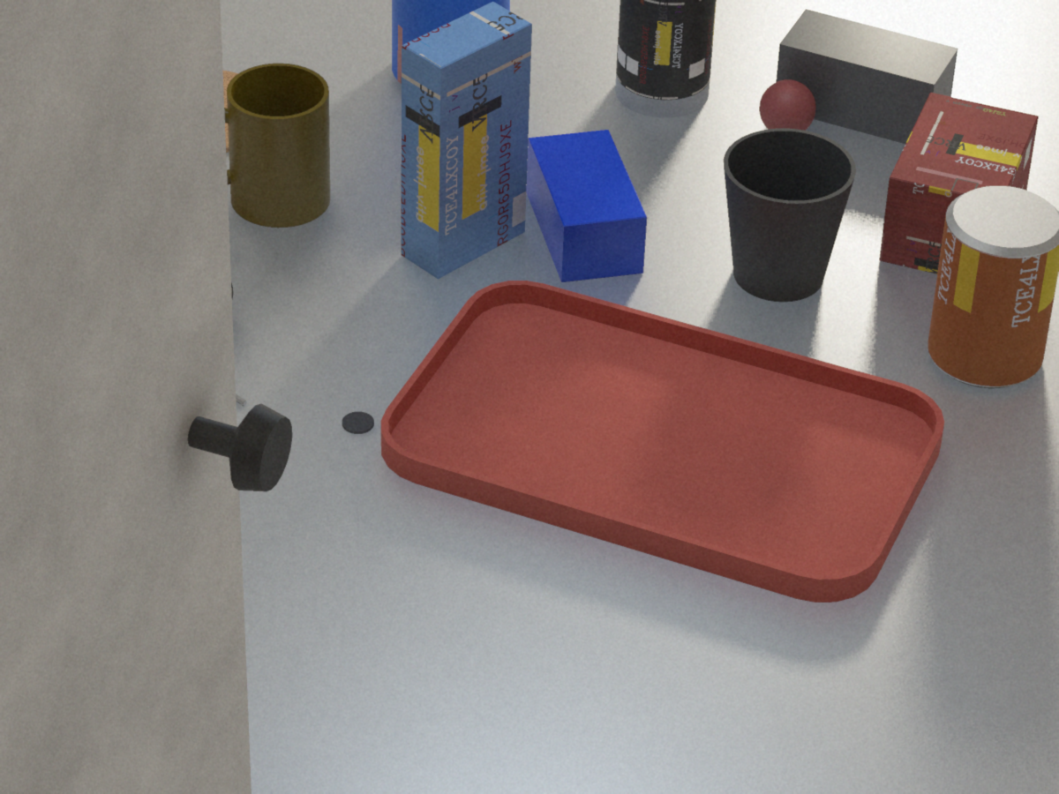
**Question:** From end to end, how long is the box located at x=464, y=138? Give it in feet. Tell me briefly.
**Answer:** Looks like 0.6 feet.

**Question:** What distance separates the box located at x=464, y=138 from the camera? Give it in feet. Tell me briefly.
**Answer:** Estimated at 6.4 feet.

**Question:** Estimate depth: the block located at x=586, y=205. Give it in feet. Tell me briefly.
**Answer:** 6.5 feet or so.

